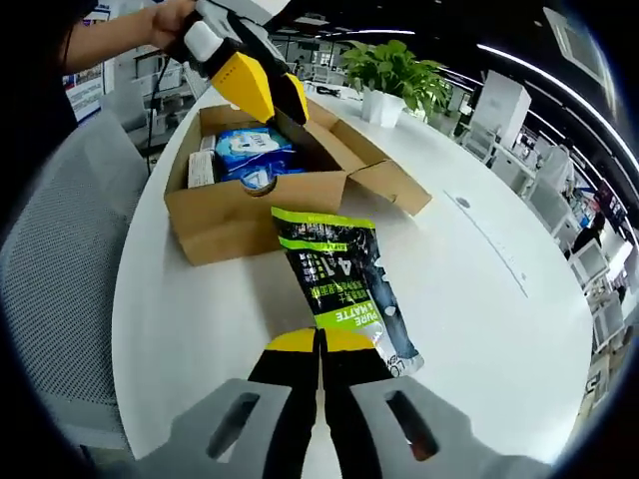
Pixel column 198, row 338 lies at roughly 14.3cm from the camera.
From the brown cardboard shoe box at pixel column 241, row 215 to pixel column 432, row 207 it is 32.1cm.
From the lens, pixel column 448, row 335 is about 17.8cm away.
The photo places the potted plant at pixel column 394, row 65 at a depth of 47.8cm.
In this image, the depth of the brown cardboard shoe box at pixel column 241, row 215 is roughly 16.4cm.
